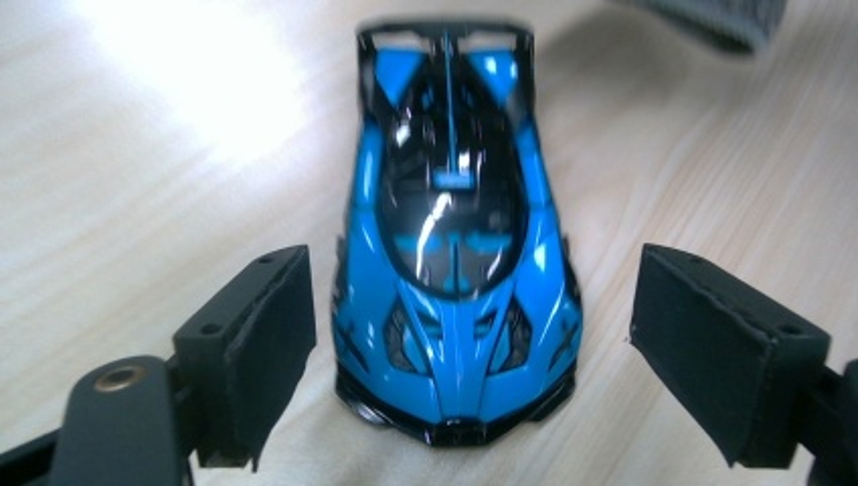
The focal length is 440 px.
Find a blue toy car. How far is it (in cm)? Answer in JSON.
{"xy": [456, 302], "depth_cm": 11.9}
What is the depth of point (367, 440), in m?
0.120
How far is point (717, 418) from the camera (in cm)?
6.7
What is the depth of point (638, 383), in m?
0.130
